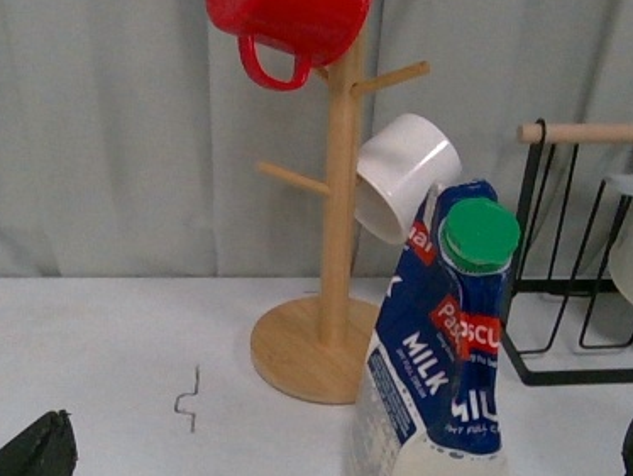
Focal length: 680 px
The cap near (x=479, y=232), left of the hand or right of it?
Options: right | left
right
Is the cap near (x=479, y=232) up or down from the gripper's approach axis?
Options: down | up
down
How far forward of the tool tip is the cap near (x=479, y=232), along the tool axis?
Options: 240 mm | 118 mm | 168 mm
168 mm
